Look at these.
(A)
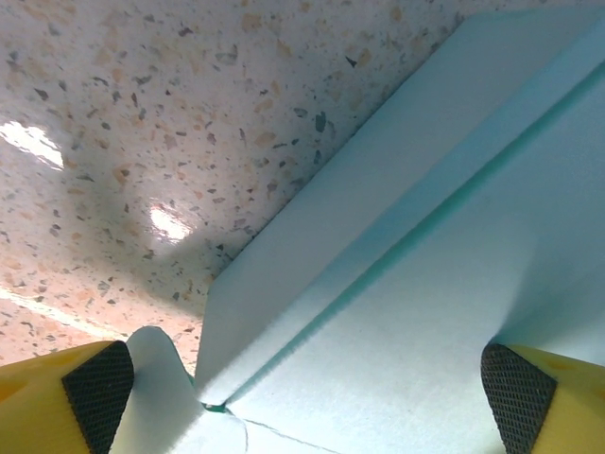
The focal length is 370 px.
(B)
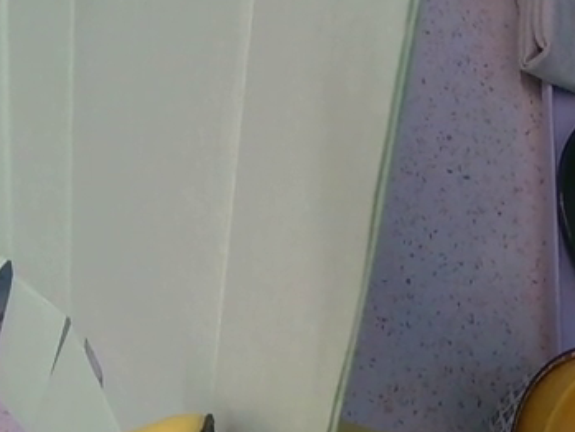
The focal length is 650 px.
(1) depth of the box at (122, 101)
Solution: 5.6 inches
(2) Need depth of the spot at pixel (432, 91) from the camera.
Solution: 16.2 inches
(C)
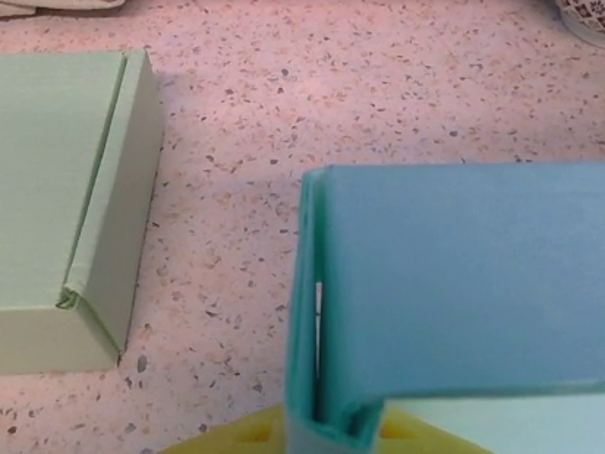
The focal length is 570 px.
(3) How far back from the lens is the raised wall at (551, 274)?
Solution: 2.3 inches
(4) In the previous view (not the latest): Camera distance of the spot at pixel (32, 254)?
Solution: 8.3 inches
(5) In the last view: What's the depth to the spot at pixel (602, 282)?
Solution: 2.2 inches
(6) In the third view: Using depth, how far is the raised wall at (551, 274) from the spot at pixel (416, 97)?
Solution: 7.8 inches
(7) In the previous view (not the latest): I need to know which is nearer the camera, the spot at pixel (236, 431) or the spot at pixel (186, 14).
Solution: the spot at pixel (236, 431)
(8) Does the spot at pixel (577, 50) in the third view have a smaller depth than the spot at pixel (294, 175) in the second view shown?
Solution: nope
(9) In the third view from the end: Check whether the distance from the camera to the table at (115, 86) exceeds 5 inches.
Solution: nope
